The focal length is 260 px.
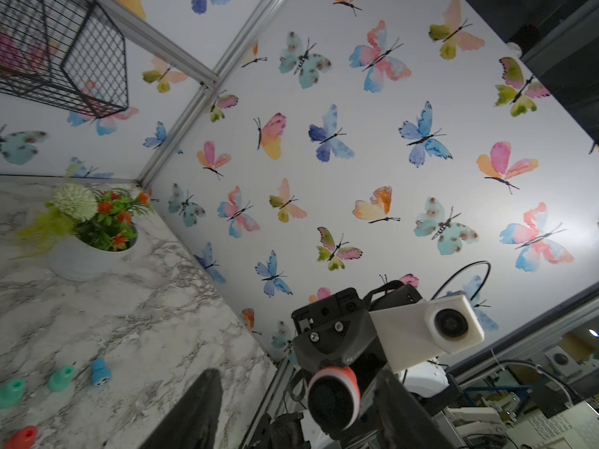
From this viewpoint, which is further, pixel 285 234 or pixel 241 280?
pixel 241 280

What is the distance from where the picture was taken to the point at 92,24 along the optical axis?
446mm

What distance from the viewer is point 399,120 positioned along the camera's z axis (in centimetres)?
67.5

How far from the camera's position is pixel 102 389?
0.43 metres

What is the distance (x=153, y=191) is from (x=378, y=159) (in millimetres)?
747

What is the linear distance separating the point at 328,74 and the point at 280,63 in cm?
14.0

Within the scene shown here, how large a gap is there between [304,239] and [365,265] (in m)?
0.19

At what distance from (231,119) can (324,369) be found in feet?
2.56

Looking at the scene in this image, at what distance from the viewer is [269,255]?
0.82m

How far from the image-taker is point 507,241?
2.108 ft

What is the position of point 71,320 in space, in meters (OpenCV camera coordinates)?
(-0.410, 0.162, 0.457)

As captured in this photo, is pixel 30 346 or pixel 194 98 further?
pixel 194 98

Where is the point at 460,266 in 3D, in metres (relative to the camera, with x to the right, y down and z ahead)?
(0.414, 0.102, 0.677)

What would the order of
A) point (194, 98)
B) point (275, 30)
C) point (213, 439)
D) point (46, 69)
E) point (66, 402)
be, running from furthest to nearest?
point (194, 98) > point (275, 30) > point (46, 69) > point (66, 402) > point (213, 439)

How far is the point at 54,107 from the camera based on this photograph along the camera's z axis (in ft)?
1.73

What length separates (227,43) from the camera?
71.4 centimetres

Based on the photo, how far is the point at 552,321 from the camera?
0.62 metres

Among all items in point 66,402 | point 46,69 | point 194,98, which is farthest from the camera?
point 194,98

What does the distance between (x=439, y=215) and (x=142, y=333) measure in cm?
74.1

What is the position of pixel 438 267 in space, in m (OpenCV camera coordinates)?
(0.366, 0.106, 0.691)

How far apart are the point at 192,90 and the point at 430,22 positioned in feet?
2.10

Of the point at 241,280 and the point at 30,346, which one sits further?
the point at 241,280

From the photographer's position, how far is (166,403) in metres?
0.49
